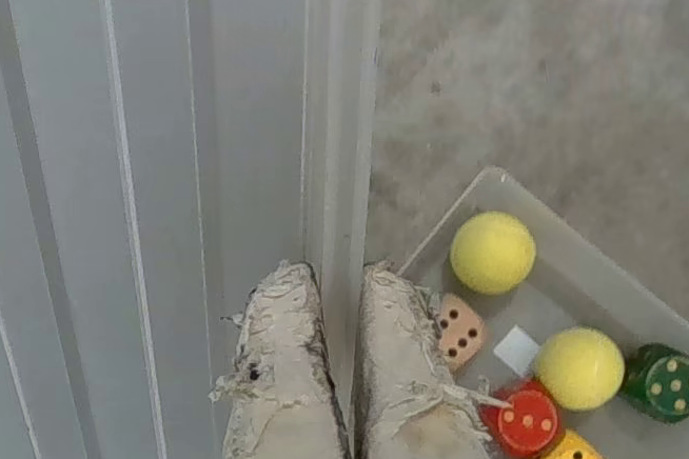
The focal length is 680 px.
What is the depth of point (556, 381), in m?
0.52
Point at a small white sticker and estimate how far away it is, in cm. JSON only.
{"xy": [516, 348], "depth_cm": 56.4}
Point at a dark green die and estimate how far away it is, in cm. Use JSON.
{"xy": [665, 382], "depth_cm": 51.2}
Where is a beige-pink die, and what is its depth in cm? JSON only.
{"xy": [459, 331], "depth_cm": 51.8}
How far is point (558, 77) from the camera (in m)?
0.57
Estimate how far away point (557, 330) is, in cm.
56.2
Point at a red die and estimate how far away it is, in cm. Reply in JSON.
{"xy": [520, 418], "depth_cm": 51.5}
